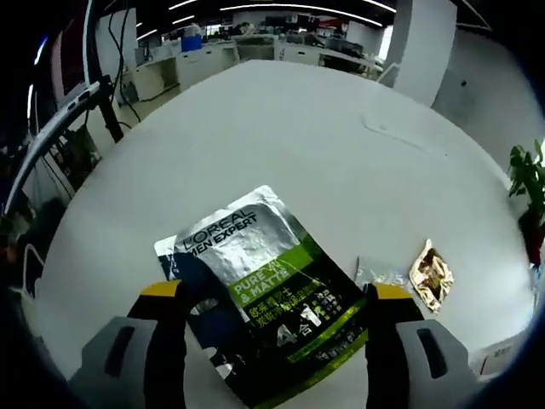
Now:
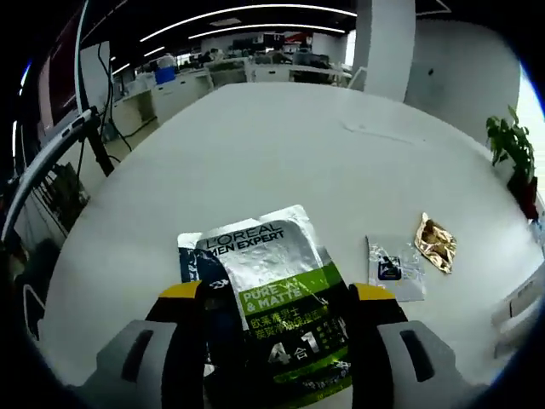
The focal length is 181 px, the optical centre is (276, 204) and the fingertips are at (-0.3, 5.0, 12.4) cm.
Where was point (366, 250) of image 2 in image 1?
[354, 273]
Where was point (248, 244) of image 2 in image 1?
[224, 236]
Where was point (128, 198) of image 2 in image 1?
[127, 174]
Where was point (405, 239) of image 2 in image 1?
[399, 269]
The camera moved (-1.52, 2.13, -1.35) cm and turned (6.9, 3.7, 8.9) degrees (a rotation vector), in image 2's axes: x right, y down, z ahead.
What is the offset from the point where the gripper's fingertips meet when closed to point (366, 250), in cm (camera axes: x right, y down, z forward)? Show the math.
Match in image 1: (354, 273)
Lens distortion: noticeable, but triangulation still works here
Without the rotation = (354, 273) rotated by (-6.9, -3.7, -8.9) degrees = (356, 284)
Shift in y = 284 - 250 = 34 px
Pixels from centre = 284 - 204 = 80 px
Depth = (focal length * move down - pixels from centre * move ahead) / shift = (181 * 2.13 - 80 * (-1.35)) / 34 = (385.53 - (-108)) / 34 = 493.53 / 34 = 14.5 cm
Right of the camera ≈ 8.2 cm
Down from the camera ≈ 4.2 cm
From the fingertips = (right, down, depth) - fingertips = (8.2, 4.2, 14.5) - (-0.3, 5.0, 12.4) = (8.5, -0.8, 2.1) cm
If I closed now, would that point be between the fingertips? no
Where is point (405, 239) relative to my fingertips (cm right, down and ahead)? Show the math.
Match in image 1: (399, 269)
Lens distortion: noticeable, but triangulation still works here
Without the rotation = (399, 269) rotated by (-6.9, -3.7, -8.9) degrees = (398, 272)
Shift in y = 272 - 239 = 33 px
Pixels from centre = 272 - 204 = 68 px
Depth = (focal length * move down - pixels from centre * move ahead) / shift = (181 * 2.13 - 68 * (-1.35)) / 33 = (385.53 - (-91.8)) / 33 = 477.33 / 33 = 14.5 cm
Right of the camera ≈ 13.0 cm
Down from the camera ≈ 3.6 cm
From the fingertips = (right, down, depth) - fingertips = (13.0, 3.6, 14.5) - (-0.3, 5.0, 12.4) = (13.3, -1.4, 2.1) cm
If I closed now, would that point be between the fingertips? no
